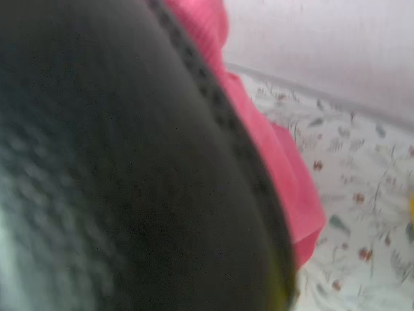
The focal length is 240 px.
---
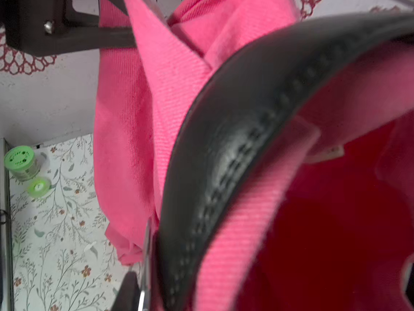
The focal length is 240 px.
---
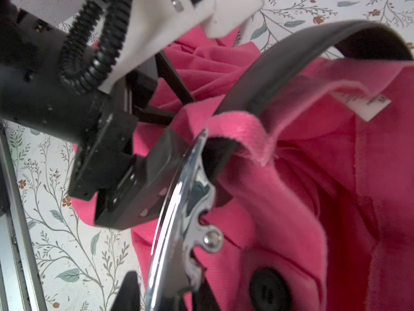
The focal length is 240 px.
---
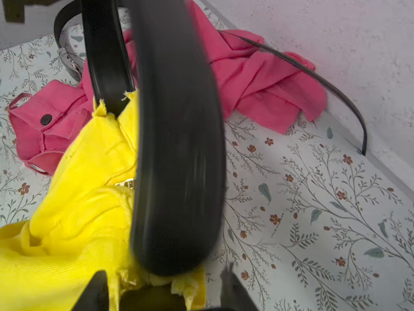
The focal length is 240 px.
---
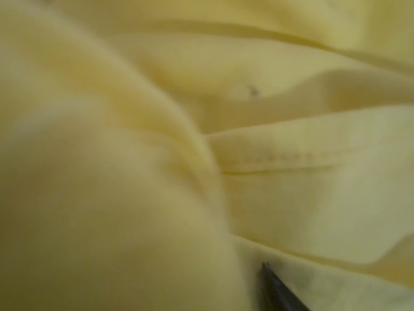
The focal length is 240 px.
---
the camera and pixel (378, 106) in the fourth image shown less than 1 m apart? yes
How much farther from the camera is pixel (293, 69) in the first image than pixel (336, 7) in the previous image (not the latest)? 0.100 m
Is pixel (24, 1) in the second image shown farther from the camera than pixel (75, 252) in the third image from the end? no
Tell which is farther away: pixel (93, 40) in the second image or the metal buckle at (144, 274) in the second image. pixel (93, 40) in the second image
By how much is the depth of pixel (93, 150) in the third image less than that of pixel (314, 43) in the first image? 0.403 m
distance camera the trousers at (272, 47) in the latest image 0.092 m
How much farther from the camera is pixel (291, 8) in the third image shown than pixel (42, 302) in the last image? 0.366 m
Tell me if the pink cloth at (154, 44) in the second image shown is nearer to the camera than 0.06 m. no
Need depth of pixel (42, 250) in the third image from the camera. 0.305 m
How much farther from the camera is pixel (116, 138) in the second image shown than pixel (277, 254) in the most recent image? 0.089 m
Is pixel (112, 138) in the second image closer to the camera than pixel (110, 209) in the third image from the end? no
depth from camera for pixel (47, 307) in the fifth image 0.068 m
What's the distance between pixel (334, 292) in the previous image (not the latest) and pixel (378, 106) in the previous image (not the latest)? 0.326 m
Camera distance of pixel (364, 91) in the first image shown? 0.537 m
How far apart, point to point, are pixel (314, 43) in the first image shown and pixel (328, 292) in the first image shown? 0.414 m
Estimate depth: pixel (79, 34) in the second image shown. 0.137 m
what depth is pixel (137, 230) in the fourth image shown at 0.072 m
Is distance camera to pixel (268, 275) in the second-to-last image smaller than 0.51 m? yes
